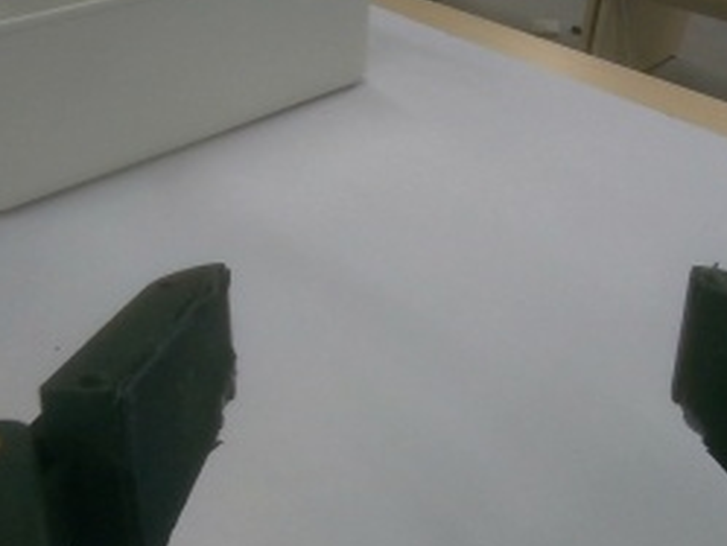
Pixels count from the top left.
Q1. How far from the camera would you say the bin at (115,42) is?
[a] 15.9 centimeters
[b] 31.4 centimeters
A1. [b] 31.4 centimeters

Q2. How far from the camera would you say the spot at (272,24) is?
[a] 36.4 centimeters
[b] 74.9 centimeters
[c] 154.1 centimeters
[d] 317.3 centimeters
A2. [a] 36.4 centimeters

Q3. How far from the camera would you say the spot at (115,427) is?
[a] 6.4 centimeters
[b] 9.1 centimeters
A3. [a] 6.4 centimeters

